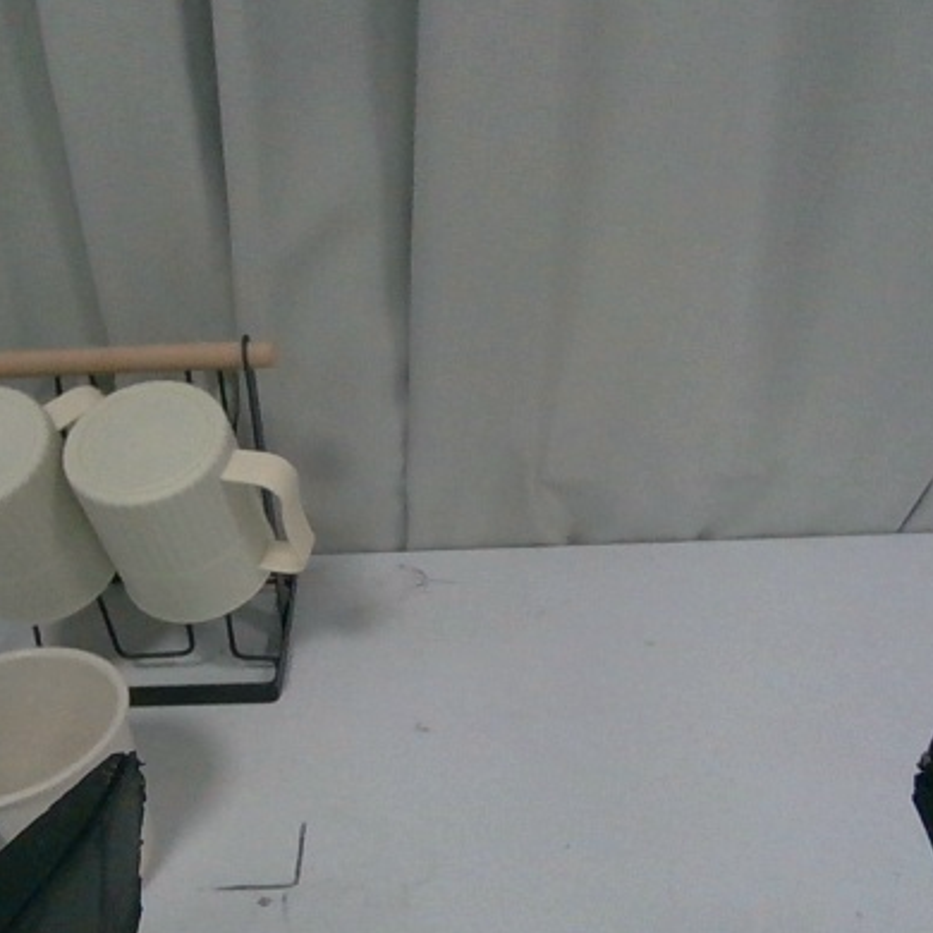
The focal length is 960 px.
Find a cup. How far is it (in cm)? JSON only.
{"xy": [161, 474], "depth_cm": 40.9}
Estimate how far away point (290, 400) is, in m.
0.56
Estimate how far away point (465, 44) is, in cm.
44.4
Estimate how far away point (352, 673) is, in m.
0.53
